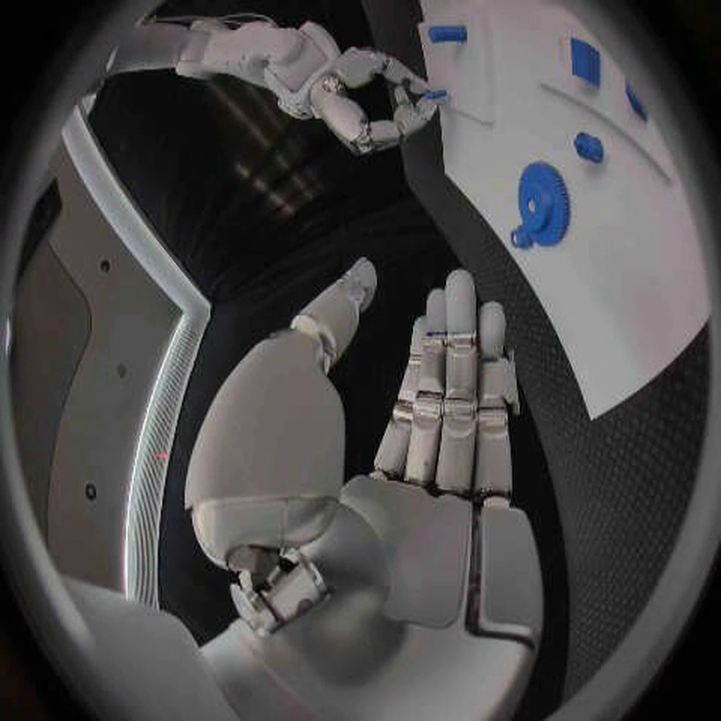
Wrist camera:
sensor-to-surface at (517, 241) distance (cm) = 15.9
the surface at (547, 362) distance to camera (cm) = 18.6
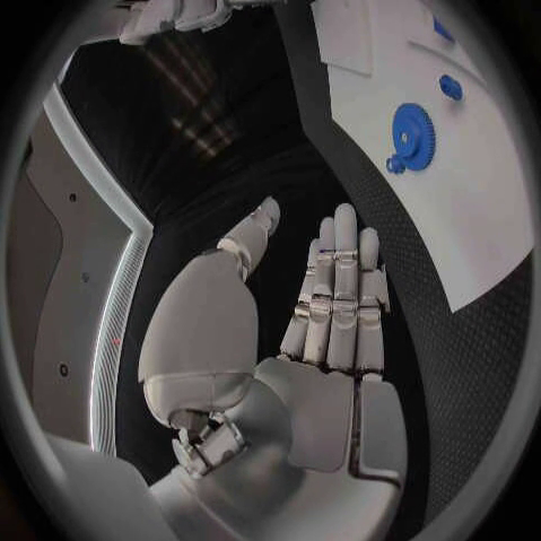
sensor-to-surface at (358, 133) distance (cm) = 21.1
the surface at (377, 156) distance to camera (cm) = 18.4
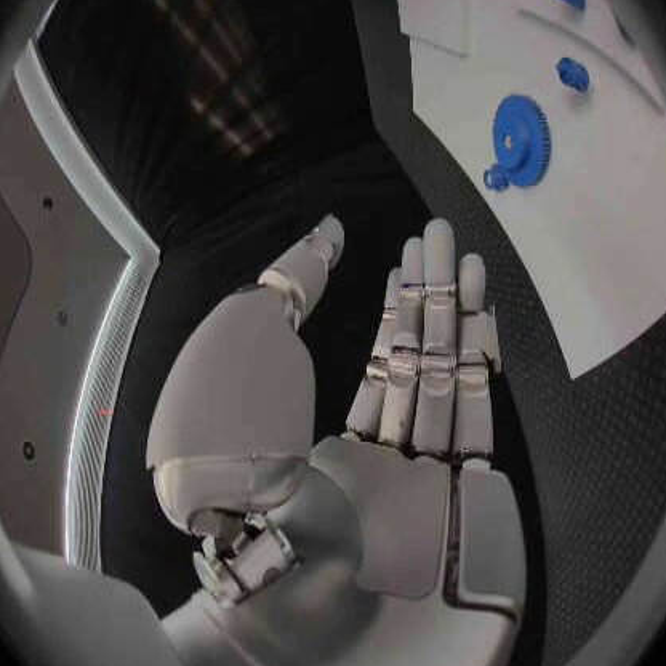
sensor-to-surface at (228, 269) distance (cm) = 119.3
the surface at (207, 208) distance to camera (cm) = 134.0
